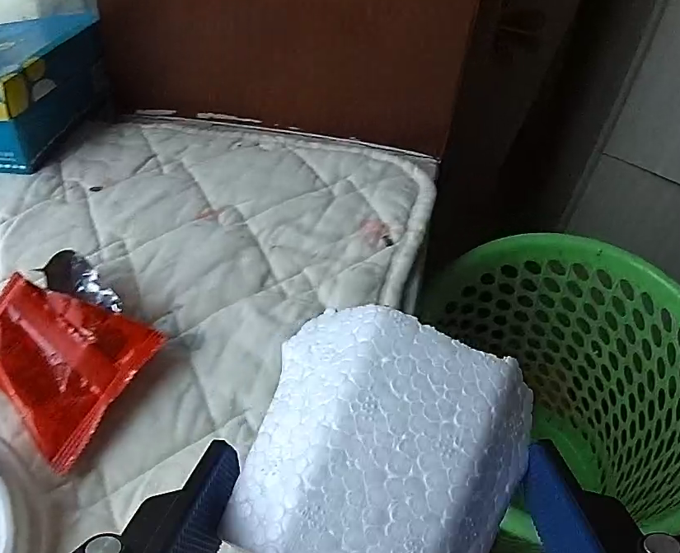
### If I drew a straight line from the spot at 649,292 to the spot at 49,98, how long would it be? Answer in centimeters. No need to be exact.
53 cm.

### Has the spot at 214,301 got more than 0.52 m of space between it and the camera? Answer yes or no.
No.

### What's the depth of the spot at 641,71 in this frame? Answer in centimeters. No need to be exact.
48 cm.

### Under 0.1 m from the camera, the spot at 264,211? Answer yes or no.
No.

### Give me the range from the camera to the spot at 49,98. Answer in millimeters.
345 mm.

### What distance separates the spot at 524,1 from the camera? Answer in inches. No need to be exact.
21 in.

